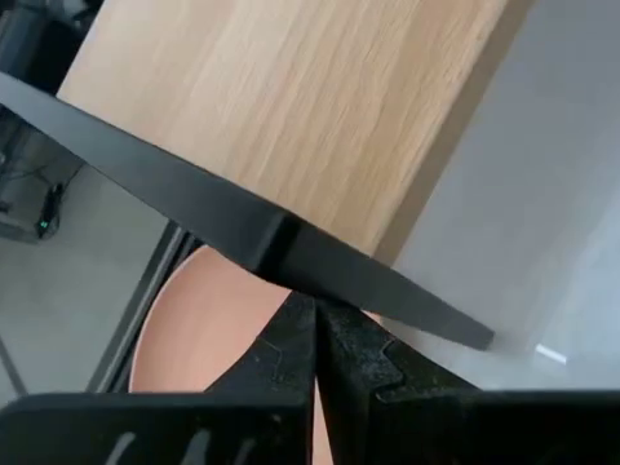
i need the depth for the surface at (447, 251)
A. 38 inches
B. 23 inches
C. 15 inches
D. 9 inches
D
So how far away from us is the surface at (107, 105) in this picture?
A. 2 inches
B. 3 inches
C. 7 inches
C
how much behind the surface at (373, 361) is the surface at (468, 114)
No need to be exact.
1 inch
